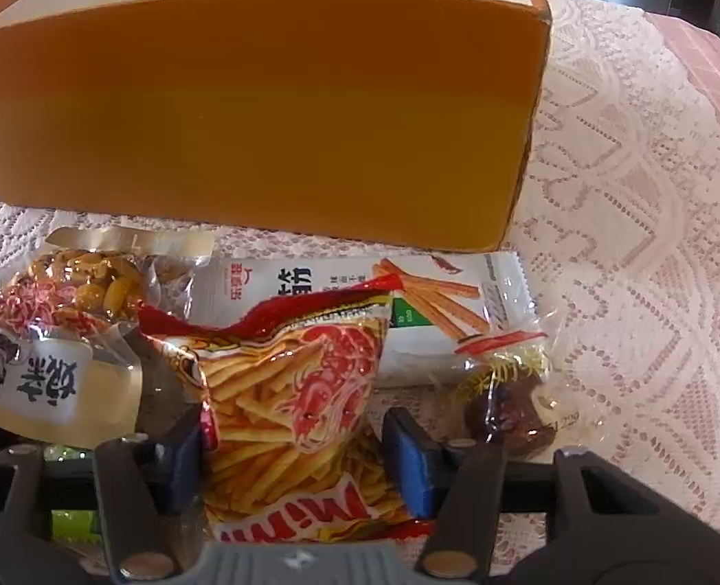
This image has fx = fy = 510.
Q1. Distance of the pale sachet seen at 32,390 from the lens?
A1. Close to 0.142 meters.

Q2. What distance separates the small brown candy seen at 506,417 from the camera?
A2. Roughly 0.148 meters.

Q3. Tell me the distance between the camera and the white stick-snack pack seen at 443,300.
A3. I'd say 0.203 meters.

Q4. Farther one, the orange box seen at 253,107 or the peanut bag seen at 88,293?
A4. The more distant is the orange box.

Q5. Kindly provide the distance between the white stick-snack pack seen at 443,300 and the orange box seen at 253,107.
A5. 0.104 meters or so.

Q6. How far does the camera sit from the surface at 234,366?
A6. Roughly 0.130 meters from the viewpoint.

